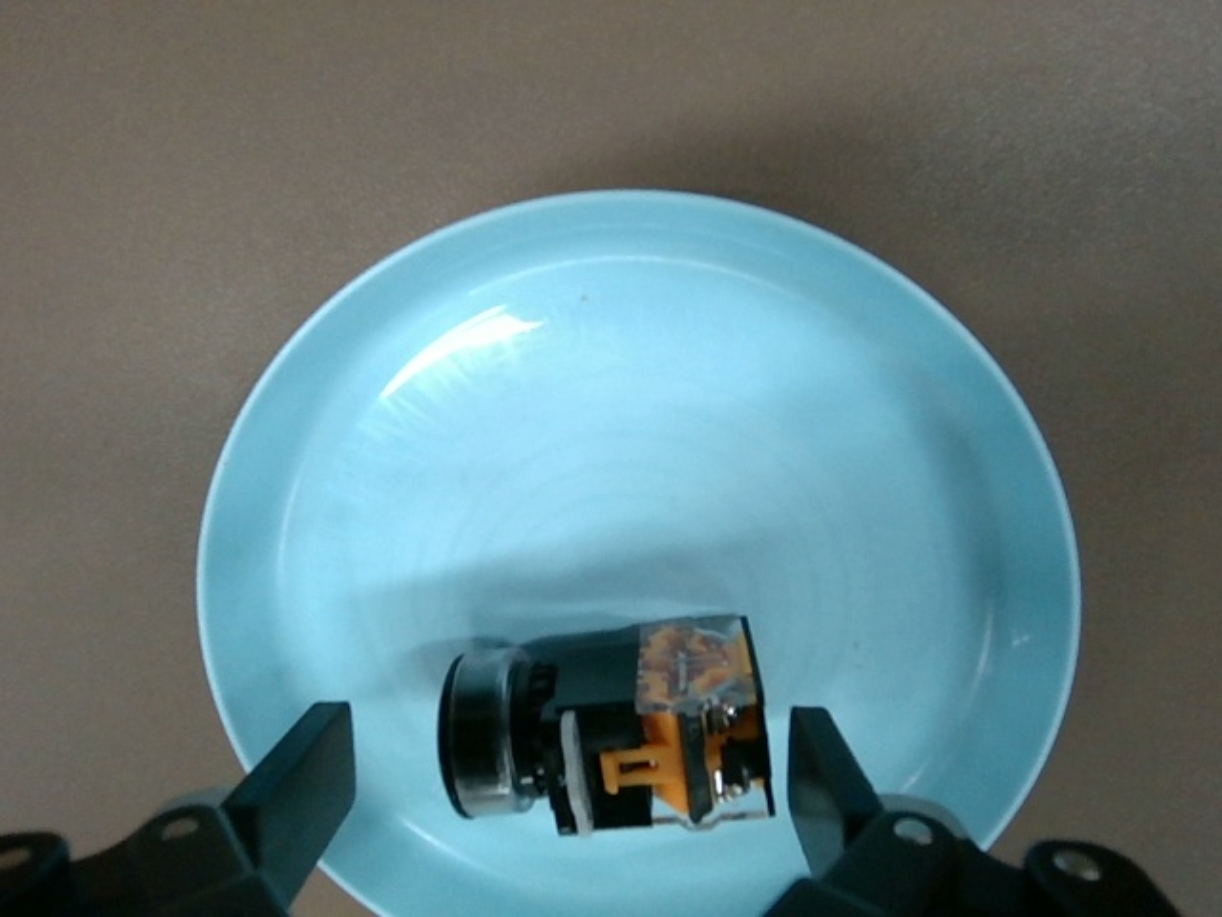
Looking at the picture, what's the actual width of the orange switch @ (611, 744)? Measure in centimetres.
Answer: About 4.2 centimeters, judging by the image.
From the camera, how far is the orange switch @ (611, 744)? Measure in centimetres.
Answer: It's about 14.2 centimeters away.
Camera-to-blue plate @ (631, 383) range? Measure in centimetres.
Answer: Close to 15.7 centimeters.
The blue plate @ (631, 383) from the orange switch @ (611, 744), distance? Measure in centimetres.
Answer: Around 7.3 centimeters, point to point.
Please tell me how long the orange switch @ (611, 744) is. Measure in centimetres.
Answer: around 6.4 centimeters
